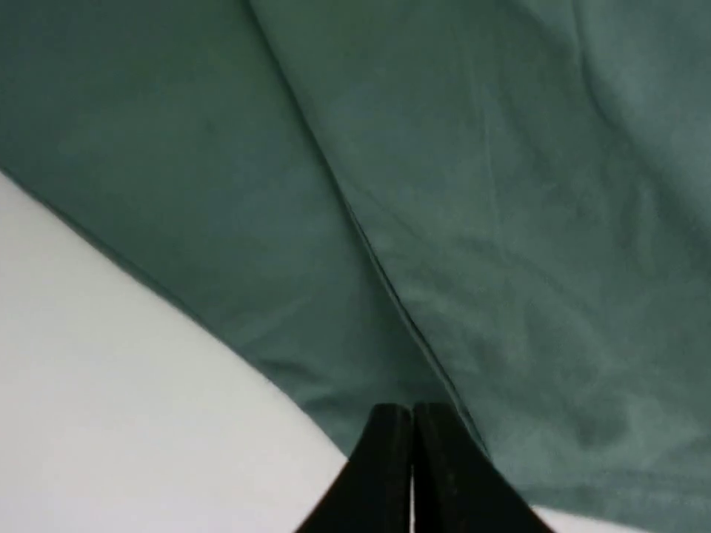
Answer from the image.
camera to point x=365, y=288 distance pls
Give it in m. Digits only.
0.223
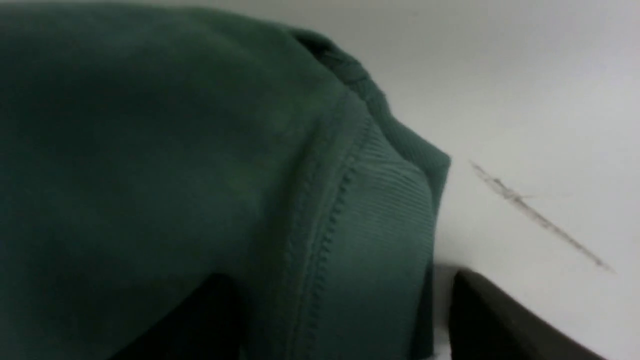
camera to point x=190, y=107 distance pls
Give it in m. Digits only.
0.111
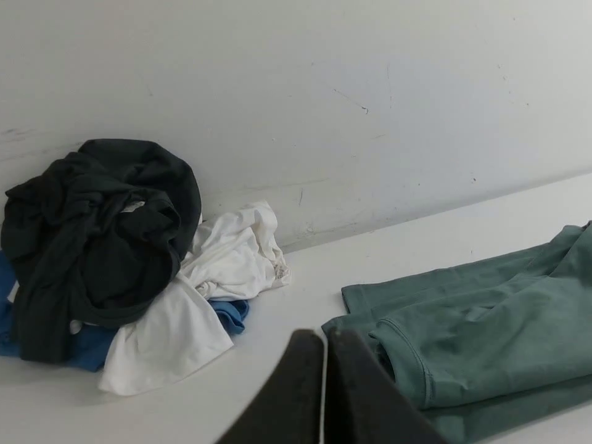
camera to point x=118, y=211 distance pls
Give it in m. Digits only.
0.650
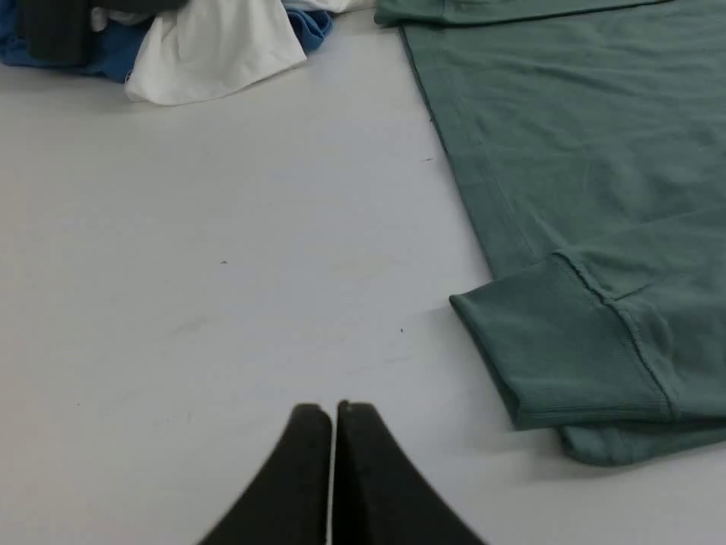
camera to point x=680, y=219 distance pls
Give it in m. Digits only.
0.346
